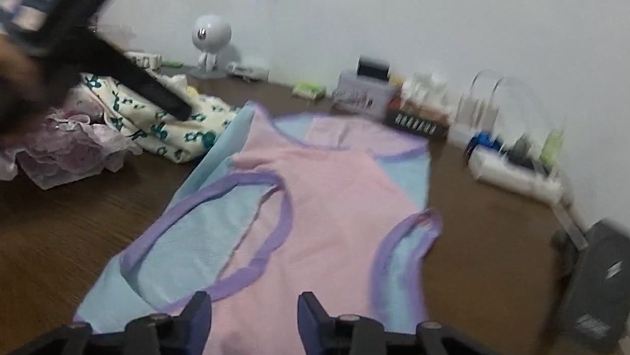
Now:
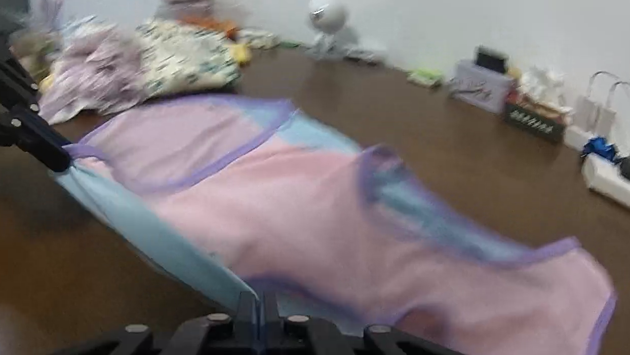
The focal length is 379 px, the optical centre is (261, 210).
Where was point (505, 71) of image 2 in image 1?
[387, 79]
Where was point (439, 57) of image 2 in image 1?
[321, 69]
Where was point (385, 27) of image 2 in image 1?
[268, 44]
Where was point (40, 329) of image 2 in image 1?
out of view
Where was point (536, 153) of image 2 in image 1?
[421, 153]
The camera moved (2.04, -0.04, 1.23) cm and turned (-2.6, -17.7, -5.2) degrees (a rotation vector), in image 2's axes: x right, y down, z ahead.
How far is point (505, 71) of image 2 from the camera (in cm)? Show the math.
Match in image 1: (387, 79)
Lens distortion: too large to triangulate
Depth ~ 50.2 cm
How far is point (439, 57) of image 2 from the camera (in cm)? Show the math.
Match in image 1: (321, 69)
Lens distortion: too large to triangulate
Depth ~ 62.4 cm
